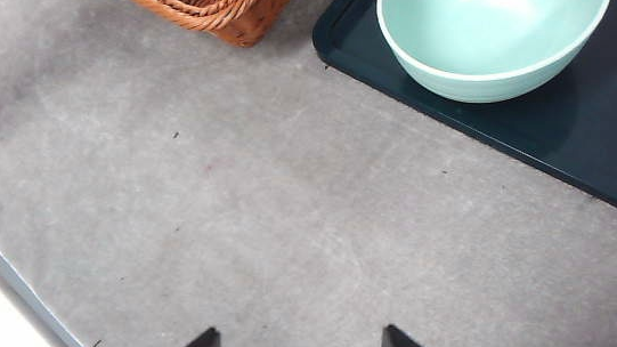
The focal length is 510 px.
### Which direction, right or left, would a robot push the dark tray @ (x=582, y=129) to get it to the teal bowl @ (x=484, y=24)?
left

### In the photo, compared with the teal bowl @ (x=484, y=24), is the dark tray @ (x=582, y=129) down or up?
down

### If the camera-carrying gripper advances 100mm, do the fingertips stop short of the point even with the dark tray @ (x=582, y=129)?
yes

